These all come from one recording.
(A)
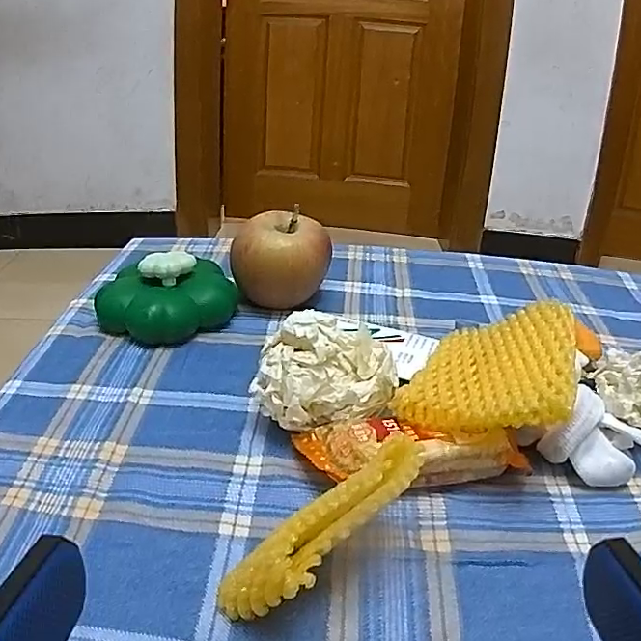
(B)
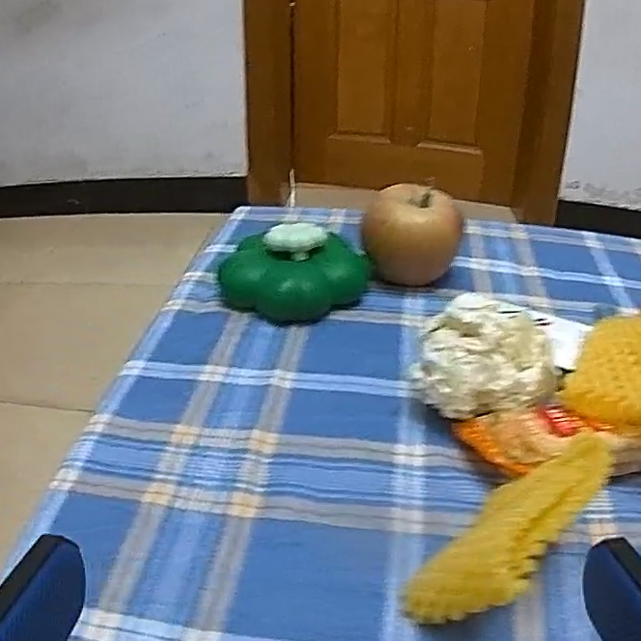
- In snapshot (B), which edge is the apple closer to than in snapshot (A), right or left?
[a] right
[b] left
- a
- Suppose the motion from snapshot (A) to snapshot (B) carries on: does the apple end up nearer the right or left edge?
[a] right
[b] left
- a
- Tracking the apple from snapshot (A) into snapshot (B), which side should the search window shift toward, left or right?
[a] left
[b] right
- b
